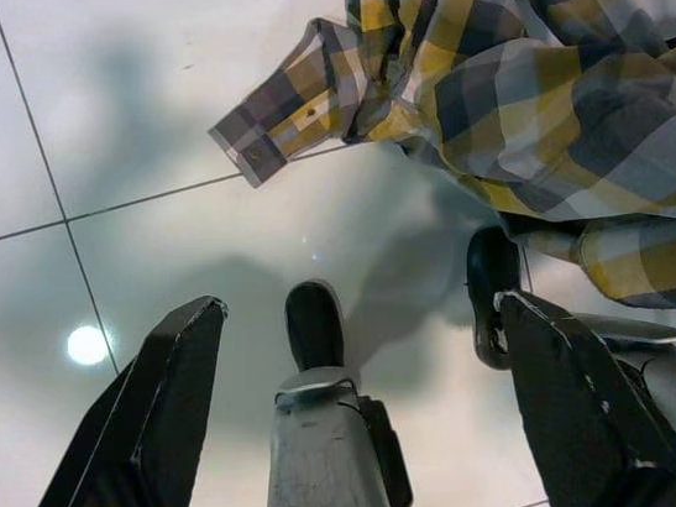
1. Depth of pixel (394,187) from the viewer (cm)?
64.0 cm
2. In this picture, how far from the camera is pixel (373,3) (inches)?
21.8 in
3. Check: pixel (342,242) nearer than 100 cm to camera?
Yes
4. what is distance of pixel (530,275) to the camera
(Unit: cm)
67.3 cm
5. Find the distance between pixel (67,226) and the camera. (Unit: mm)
626 mm
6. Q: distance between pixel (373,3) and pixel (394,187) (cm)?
21.6 cm
